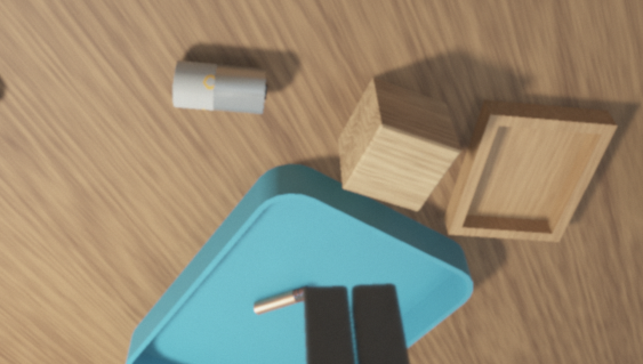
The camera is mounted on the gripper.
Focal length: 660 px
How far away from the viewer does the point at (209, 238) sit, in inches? The range from the camera to the point at (209, 238) is 18.3 inches.
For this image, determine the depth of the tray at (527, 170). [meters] The distance between the lens and the tray at (527, 170) is 0.432 meters.
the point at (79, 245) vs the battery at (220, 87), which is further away Of the point at (79, 245) and the battery at (220, 87), the more distant from the viewpoint is the point at (79, 245).
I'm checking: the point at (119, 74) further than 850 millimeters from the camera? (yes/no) No.
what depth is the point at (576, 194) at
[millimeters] In this image, the depth of the point at (576, 194) is roughly 429 millimeters.
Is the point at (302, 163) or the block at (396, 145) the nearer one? Of the point at (302, 163) and the block at (396, 145), the shallower in depth is the block at (396, 145).
